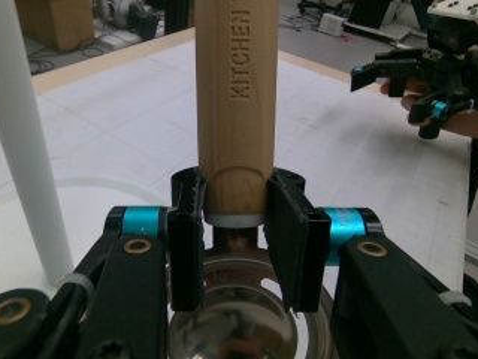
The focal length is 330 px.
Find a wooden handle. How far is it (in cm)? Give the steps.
Location: (236, 23)
Edges: (197, 113), (274, 113)
Size in the image = 274 - 197 = 77 px
True size ~ 2.2 cm
Depth = focal length * true size / size in the image = 330 * 2.2 / 77 = 9.4 cm
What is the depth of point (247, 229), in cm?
10.0
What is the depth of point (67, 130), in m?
0.373
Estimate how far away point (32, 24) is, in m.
2.126
